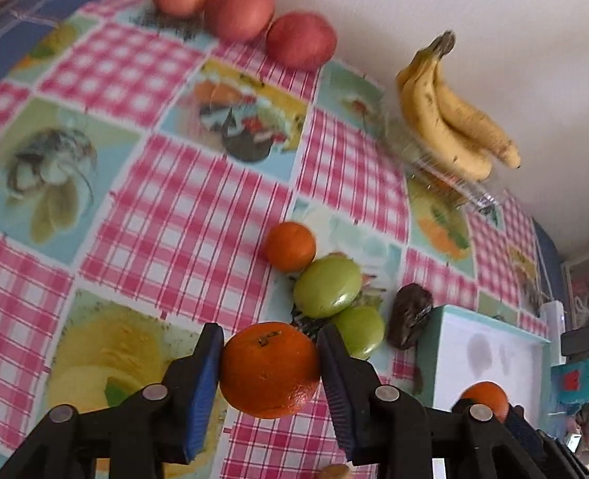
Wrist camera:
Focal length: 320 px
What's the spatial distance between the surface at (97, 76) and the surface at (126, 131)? About 0.073 m apart.
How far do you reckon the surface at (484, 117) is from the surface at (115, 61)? It's about 0.400 m.
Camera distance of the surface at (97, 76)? 0.214 m, roughly.
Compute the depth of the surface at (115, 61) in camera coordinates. Roughly 0.226 m.
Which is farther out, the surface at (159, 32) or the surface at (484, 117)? Looks like the surface at (484, 117).
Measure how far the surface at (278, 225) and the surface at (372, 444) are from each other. About 0.171 m, straight-line.
